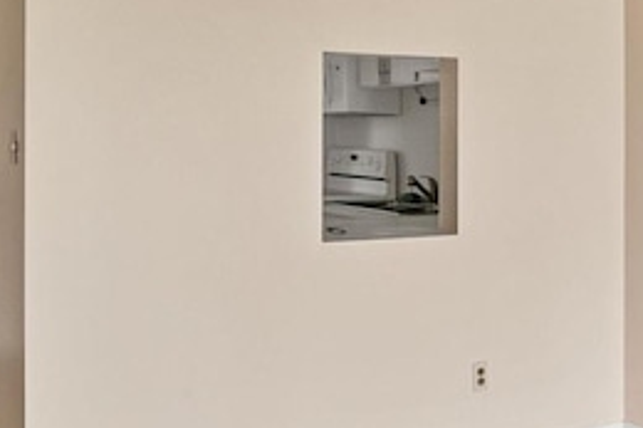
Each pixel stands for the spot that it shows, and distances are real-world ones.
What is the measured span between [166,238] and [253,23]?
814mm

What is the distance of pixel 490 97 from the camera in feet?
12.3

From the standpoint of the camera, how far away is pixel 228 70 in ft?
10.4

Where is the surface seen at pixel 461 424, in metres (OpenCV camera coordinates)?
(0.54, 0.82, 3.78)

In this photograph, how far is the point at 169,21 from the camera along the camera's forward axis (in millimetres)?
3052

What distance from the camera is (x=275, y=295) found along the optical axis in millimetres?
3341

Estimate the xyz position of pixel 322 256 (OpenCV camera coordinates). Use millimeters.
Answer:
(0, 149, 3422)

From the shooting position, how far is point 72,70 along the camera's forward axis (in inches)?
115

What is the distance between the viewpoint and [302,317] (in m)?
3.40

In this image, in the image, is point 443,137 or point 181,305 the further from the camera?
point 443,137

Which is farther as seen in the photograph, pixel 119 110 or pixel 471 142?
pixel 471 142

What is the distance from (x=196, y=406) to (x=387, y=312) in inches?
32.3

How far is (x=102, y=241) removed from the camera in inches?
118

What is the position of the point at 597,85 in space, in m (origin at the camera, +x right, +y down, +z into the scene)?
(1.18, -0.56, 4.01)

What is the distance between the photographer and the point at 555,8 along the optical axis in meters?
3.86

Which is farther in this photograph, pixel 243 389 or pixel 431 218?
pixel 431 218

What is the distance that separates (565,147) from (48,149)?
2.17 m

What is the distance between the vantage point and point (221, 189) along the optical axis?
3199mm

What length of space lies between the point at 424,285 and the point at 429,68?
156 centimetres

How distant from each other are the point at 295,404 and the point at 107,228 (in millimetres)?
965

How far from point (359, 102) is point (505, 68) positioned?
6.50 feet
